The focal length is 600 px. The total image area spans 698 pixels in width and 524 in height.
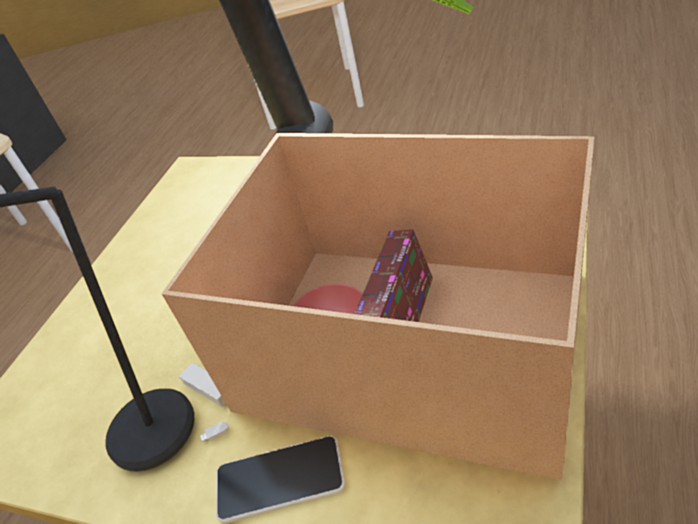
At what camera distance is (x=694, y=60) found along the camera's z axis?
2270mm

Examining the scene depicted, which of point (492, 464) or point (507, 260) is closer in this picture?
point (492, 464)

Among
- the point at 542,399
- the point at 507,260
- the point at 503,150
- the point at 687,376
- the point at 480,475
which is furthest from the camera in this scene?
the point at 687,376

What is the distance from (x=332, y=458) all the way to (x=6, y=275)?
1895mm

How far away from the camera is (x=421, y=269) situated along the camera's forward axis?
0.82 metres

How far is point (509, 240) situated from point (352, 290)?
0.737 feet

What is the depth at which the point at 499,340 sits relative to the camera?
49.7cm

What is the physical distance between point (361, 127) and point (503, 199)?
170.5 cm

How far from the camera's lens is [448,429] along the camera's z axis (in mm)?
622

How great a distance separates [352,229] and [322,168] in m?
0.11

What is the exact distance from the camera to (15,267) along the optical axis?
2.16m

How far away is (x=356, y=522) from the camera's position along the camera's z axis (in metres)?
0.63

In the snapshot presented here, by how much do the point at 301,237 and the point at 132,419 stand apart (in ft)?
1.12

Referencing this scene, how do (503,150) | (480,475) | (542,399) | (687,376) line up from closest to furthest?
1. (542,399)
2. (480,475)
3. (503,150)
4. (687,376)

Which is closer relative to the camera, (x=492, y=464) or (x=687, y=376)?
(x=492, y=464)

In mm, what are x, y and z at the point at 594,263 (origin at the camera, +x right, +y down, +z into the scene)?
(667, 4, 1633)

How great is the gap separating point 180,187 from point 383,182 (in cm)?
53.7

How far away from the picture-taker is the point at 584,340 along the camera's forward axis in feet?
2.43

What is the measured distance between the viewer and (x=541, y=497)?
613 millimetres

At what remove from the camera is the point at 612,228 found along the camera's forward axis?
1.72 metres

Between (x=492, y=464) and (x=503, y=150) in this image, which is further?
(x=503, y=150)

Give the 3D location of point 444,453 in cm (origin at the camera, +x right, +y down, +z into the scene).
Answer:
(10.5, 21.1, 66.1)

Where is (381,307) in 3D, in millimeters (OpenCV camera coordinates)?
(39, 54, 710)
